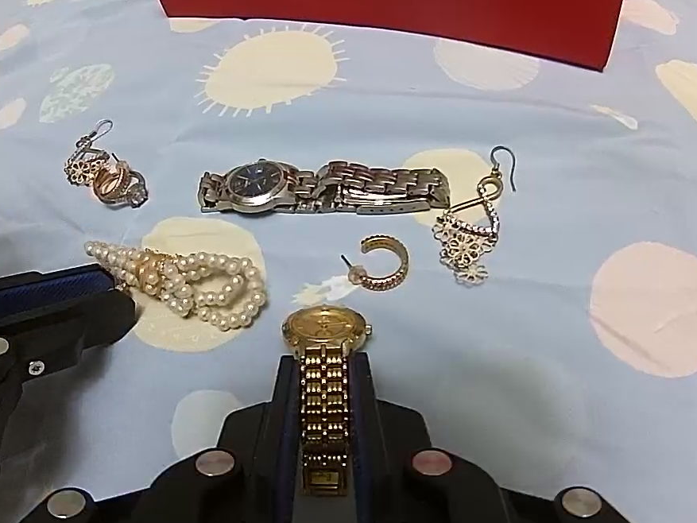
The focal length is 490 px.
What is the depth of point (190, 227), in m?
0.170
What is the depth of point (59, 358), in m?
0.122
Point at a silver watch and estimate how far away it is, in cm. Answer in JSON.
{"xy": [322, 189], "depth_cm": 16.4}
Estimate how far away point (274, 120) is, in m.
0.191
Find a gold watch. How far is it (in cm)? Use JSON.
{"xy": [323, 362], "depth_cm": 12.0}
